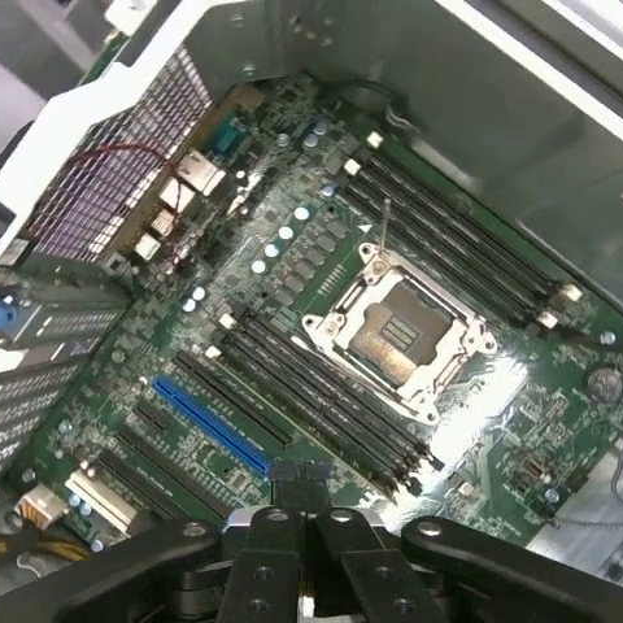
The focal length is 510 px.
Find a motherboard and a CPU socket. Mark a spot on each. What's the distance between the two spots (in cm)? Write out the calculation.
Motherboard: at (338, 314), depth ≈ 31.4 cm
CPU socket: at (401, 336), depth ≈ 31.1 cm
Difference across the image ≈ 4.1 cm
Depth difference = 31.4 − 31.1 = 0.3 cm
Distance = √(difference across the image² + depth difference²) = √(4.1² + 0.3²) = 4.1 cm
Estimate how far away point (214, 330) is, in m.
0.303
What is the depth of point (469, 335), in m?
0.305
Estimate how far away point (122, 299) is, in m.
0.314
